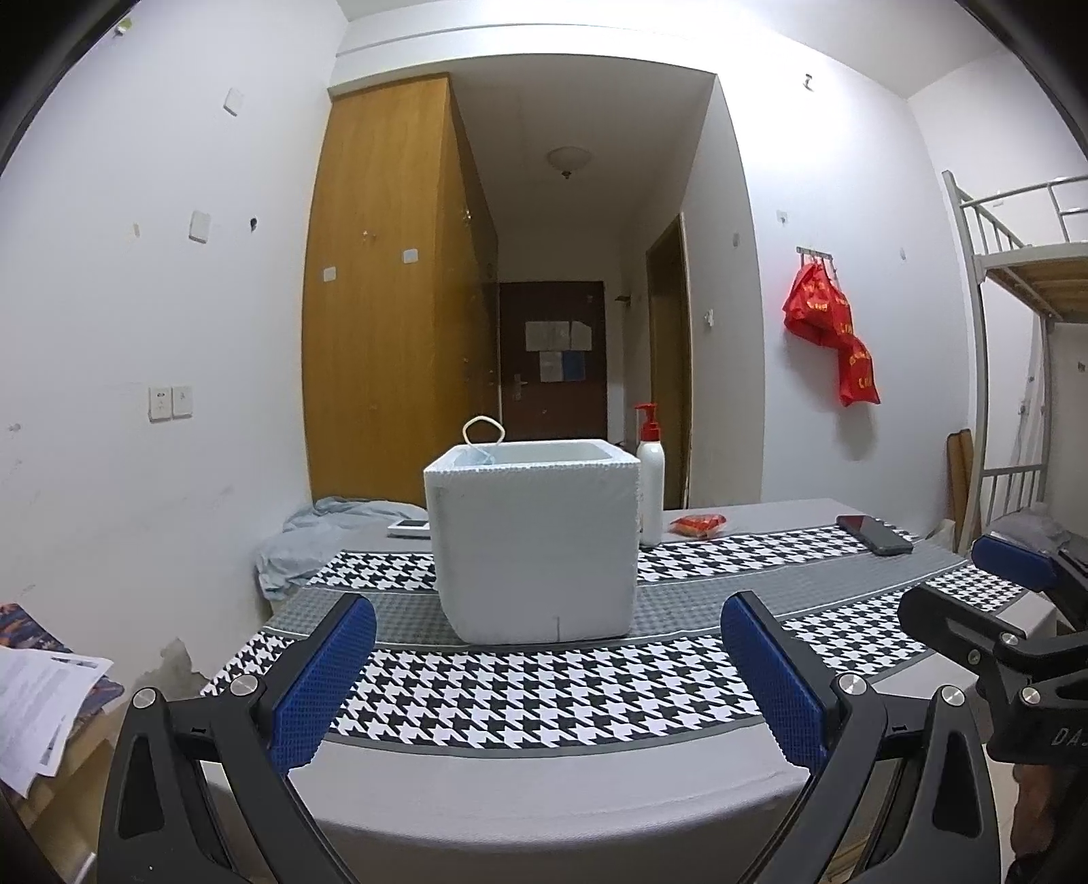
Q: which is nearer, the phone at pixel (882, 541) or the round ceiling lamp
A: the phone
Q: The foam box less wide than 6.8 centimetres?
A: no
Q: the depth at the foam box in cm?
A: about 33.2 centimetres
